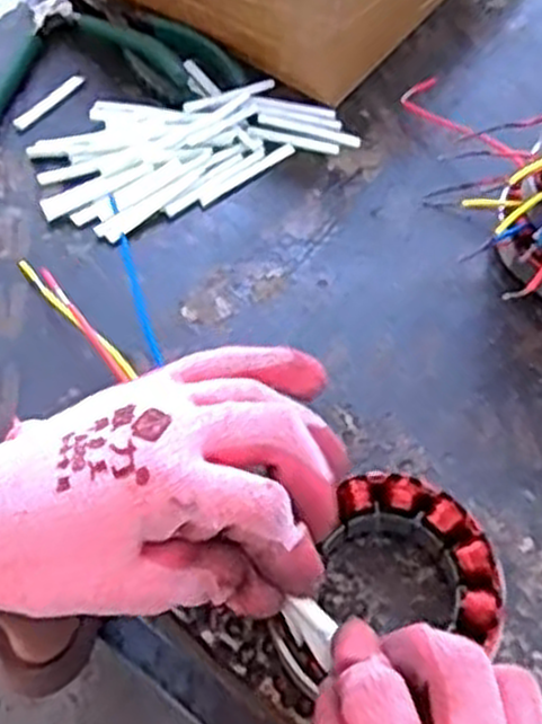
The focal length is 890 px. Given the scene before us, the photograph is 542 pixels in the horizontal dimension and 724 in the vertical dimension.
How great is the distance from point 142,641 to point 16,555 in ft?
1.649

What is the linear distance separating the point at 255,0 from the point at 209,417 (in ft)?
0.891

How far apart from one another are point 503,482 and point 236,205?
198 mm

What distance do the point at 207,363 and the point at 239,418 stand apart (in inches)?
1.54

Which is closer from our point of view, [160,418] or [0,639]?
[160,418]

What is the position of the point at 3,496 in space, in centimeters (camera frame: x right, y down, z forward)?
(-8.5, 4.1, 29.8)

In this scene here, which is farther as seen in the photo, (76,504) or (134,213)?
(134,213)

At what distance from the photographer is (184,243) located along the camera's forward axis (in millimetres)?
466

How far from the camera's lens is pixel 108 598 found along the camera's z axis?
12.29 inches

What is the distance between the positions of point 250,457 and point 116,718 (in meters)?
0.670

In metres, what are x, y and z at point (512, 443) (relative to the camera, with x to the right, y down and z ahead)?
(0.109, 0.036, 0.409)

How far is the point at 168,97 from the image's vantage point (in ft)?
1.666

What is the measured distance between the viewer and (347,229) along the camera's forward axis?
47.0 centimetres

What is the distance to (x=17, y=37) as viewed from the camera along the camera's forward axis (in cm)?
53.9

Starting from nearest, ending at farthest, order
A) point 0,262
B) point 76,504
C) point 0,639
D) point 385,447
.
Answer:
1. point 76,504
2. point 385,447
3. point 0,262
4. point 0,639

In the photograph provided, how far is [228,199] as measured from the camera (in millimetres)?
480

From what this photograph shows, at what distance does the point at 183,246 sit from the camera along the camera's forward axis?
1.527ft

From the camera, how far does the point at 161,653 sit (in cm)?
77.0

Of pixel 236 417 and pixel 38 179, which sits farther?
pixel 38 179

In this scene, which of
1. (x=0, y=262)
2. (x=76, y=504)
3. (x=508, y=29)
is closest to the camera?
(x=76, y=504)

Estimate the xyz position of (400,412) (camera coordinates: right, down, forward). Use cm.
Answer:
(6.0, 2.2, 41.9)

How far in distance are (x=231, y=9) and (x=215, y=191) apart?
0.366 feet

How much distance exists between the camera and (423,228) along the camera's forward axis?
1.545 ft
